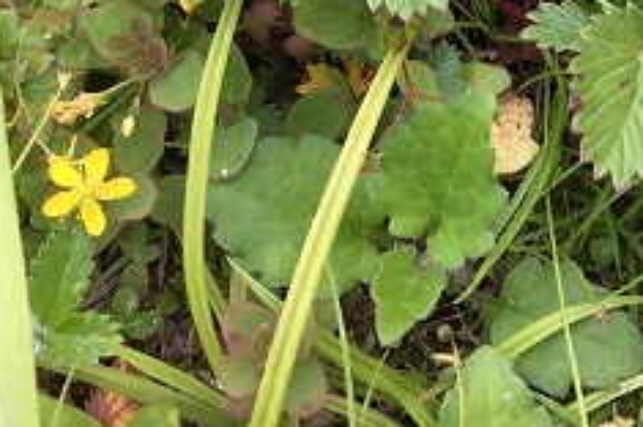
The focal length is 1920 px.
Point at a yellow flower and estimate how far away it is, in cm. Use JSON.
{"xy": [86, 190], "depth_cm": 23.8}
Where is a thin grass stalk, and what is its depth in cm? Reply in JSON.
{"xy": [203, 182], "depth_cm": 23.6}
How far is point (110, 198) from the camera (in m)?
0.240
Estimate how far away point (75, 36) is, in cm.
24.7
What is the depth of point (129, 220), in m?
0.246
